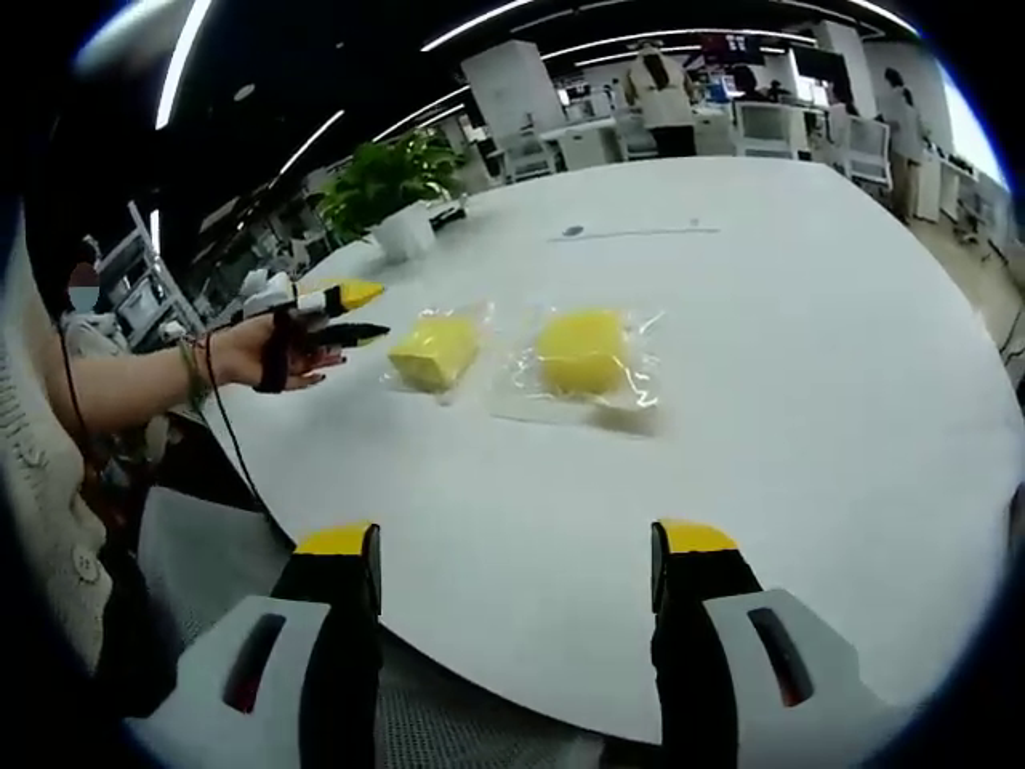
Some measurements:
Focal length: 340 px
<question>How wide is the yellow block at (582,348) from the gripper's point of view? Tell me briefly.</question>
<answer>3.0 in wide.</answer>
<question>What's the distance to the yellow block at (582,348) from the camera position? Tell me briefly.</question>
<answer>The yellow block at (582,348) sits about 10.7 in away.</answer>
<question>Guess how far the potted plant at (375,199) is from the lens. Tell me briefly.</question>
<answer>Estimated at 24.5 in.</answer>
